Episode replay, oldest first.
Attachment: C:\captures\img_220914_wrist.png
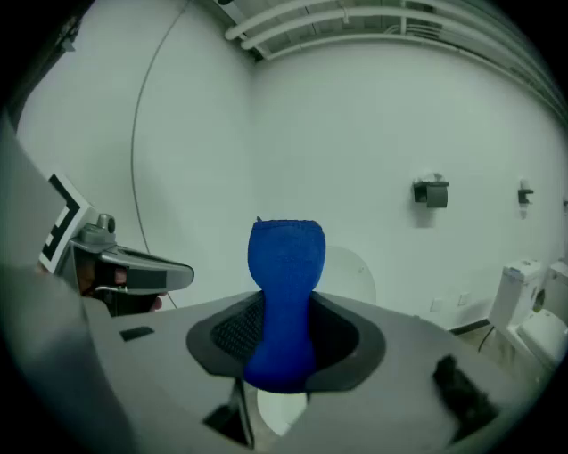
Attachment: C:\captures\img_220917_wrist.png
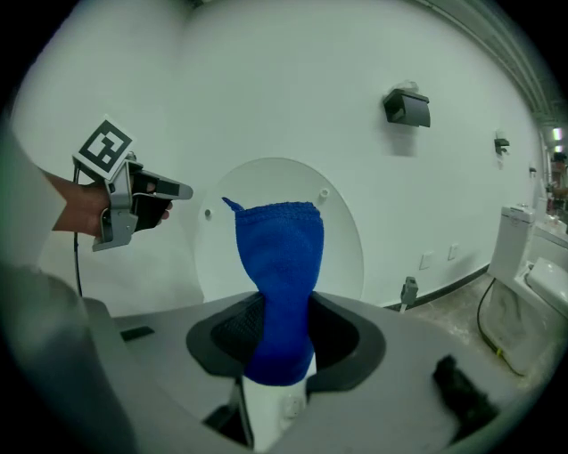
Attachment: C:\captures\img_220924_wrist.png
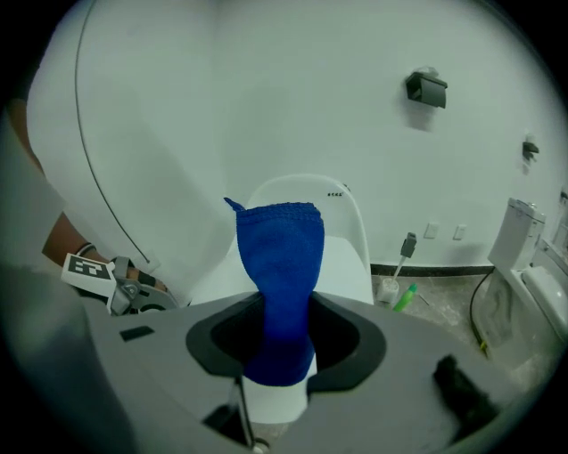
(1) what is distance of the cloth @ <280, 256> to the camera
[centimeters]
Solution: 9.8 cm
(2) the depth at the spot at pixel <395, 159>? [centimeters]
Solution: 46.7 cm
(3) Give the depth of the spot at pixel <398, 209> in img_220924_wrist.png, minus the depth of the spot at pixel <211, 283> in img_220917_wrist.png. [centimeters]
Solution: 24.7 cm
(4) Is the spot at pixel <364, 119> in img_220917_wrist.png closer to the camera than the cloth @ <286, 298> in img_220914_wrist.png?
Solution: No
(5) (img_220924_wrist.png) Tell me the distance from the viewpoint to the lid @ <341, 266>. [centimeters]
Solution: 28.6 cm
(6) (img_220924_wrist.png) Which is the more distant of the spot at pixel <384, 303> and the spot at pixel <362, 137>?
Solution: The spot at pixel <384, 303>
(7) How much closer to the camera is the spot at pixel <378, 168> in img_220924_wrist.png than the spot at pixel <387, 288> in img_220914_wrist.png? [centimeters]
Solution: 12.0 cm
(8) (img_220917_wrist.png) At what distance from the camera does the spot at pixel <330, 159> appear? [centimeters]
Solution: 45.7 cm
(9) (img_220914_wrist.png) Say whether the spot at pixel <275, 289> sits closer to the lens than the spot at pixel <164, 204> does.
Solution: Yes
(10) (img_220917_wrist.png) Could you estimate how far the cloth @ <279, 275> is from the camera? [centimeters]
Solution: 9.7 cm
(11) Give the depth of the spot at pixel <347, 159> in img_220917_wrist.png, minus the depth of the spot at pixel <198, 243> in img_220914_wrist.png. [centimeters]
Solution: -16.1 cm
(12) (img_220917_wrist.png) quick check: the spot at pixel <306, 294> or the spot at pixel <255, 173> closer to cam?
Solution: The spot at pixel <306, 294>
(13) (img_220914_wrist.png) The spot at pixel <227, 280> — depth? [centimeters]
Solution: 73.6 cm
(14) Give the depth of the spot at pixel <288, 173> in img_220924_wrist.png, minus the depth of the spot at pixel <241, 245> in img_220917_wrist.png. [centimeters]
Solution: 56.4 cm
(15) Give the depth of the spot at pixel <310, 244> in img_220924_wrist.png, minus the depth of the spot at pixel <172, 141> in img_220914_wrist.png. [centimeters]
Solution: -36.3 cm
